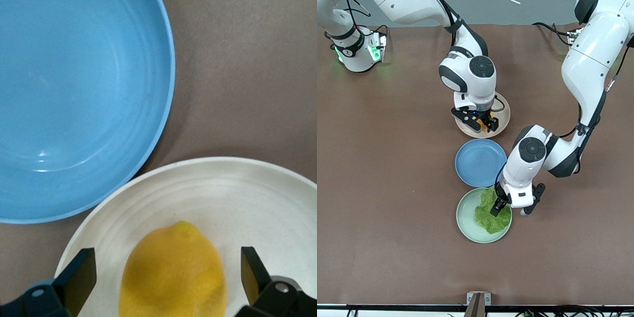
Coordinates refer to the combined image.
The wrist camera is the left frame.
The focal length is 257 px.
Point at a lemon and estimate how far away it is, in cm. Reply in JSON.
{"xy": [174, 274], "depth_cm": 14.0}
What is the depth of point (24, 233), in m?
0.191
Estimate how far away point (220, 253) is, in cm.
19.1
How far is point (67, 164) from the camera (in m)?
0.180
